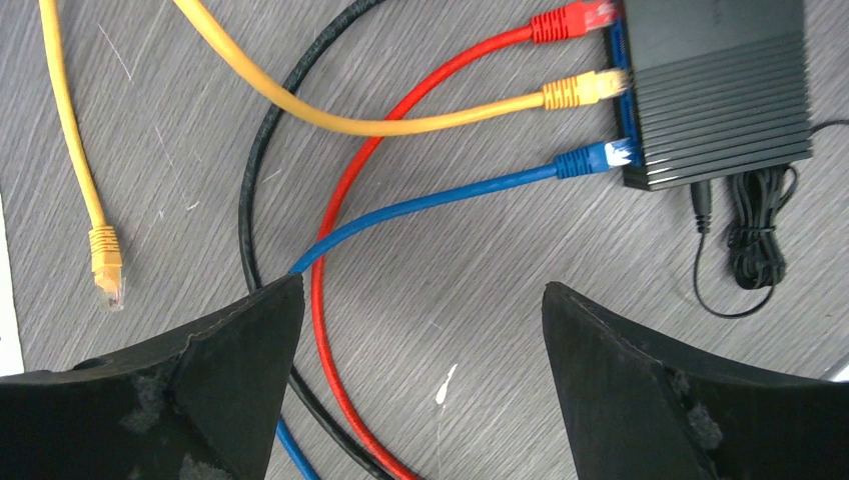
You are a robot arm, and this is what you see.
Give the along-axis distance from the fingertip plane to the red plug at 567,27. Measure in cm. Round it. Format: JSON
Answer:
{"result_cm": 10}
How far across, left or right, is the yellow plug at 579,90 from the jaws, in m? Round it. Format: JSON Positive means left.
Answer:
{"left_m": -0.07}
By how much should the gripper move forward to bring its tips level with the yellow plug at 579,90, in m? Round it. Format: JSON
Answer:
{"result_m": 0.09}
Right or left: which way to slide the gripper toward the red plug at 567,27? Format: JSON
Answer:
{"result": "right"}
